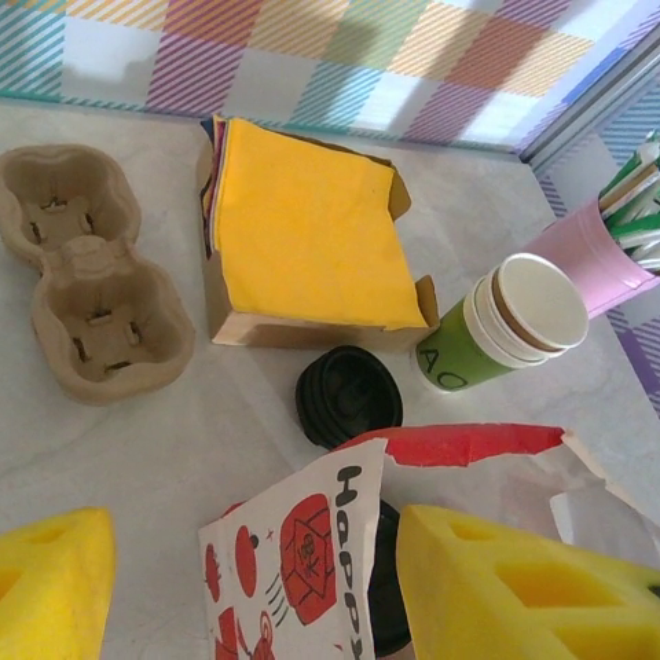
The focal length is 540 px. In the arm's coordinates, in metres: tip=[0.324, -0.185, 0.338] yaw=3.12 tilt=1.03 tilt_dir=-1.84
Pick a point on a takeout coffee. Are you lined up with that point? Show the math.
Takeout coffee: at (508, 327)
Going straight down, the gripper lands at: (69, 616)
Gap right in the image ≈ 0.287 m
Gap up in the image ≈ 0.197 m
Image right, in the arm's axes = (cos(yaw), sin(yaw)) = (cos(3.12), sin(3.12)) = (-1.000, 0.022)
Image up, in the arm's axes = (-sin(yaw), cos(yaw)) = (-0.022, -1.000)
Move = gap right × image right + gap up × image up = 0.287 × (-1.000, 0.022) + 0.197 × (-0.022, -1.000) = (-0.291, -0.191) m
Target = tip + move = (0.324, -0.185) + (-0.291, -0.191) = (0.033, -0.376) m
Length of the move = √((-0.291)² + (-0.191)²) = 0.348 m
Lined up (within 0.02 m)? 0.348 ≥ 0.02, so no
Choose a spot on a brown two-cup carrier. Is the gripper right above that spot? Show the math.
Brown two-cup carrier: at (87, 268)
Going straight down, the gripper lands at: (69, 616)
Gap right in the image ≈ -0.029 m, after correcting for the viewing angle (in raw pixels, the point is right of the landing spot)
Gap up in the image ≈ 0.221 m
Image right, in the arm's axes = (cos(yaw), sin(yaw)) = (cos(3.12), sin(3.12)) = (-1.000, 0.022)
Image up, in the arm's axes = (-sin(yaw), cos(yaw)) = (-0.022, -1.000)
Move = gap right × image right + gap up × image up = -0.029 × (-1.000, 0.022) + 0.221 × (-0.022, -1.000) = (0.024, -0.222) m
Target = tip + move = (0.324, -0.185) + (0.024, -0.222) = (0.348, -0.407) m
Length of the move = √(0.024² + (-0.222)²) = 0.223 m
Lined up (within 0.02 m)? 0.223 ≥ 0.02, so no
